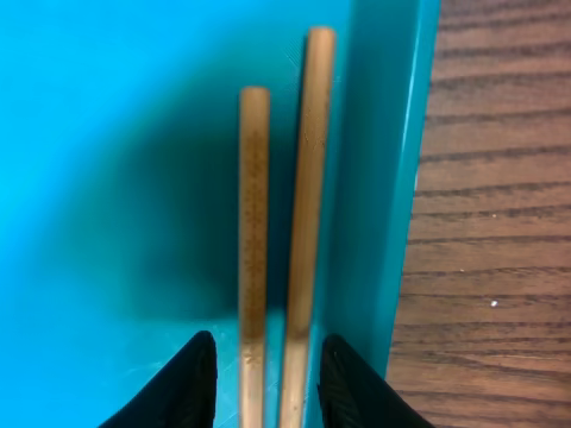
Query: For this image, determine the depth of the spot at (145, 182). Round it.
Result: It's roughly 10 cm from the lens.
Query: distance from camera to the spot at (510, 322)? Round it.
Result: The camera is 11 cm from the spot at (510, 322).
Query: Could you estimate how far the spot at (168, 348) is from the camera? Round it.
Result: 11 cm.
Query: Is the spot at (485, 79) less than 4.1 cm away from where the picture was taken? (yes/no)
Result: no
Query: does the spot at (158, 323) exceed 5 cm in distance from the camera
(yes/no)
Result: yes
